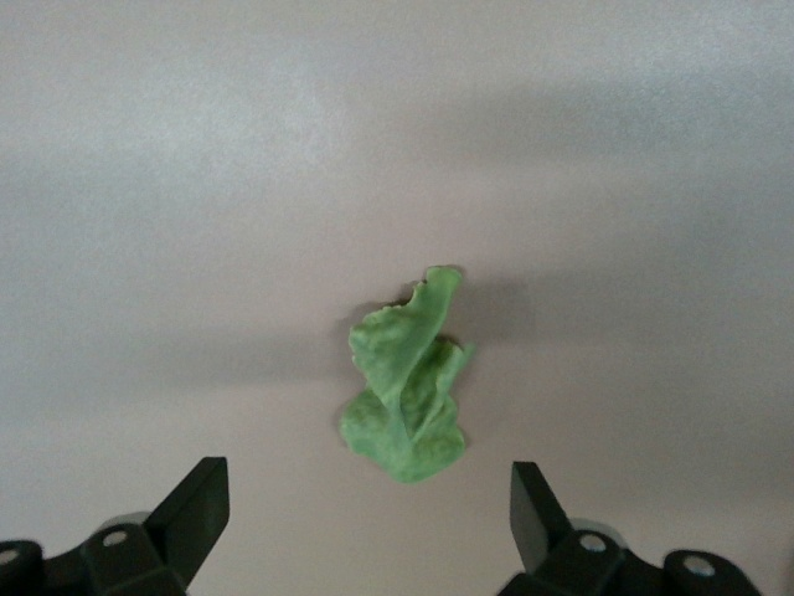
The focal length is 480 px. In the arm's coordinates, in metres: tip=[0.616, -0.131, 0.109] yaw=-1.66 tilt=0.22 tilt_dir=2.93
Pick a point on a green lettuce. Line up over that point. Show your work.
Green lettuce: at (401, 421)
Spot straight below the gripper: (383, 381)
Gap right in the picture ≈ 0.008 m
Gap up in the picture ≈ -0.019 m
Picture right, in the arm's axes = (cos(yaw), sin(yaw)) = (cos(-1.66), sin(-1.66)) = (-0.089, -0.996)
Picture up, in the arm's axes = (-sin(yaw), cos(yaw)) = (0.996, -0.089)
Move = gap right × picture right + gap up × picture up = 0.008 × (-0.089, -0.996) + (-0.019) × (0.996, -0.089) = (-0.020, -0.006) m
Target = tip + move = (0.616, -0.131) + (-0.020, -0.006) = (0.596, -0.137) m
Length of the move = √((-0.020)² + (-0.006)²) = 0.021 m
Lined up before moving (within 0.02 m)? 0.021 ≥ 0.02, so no
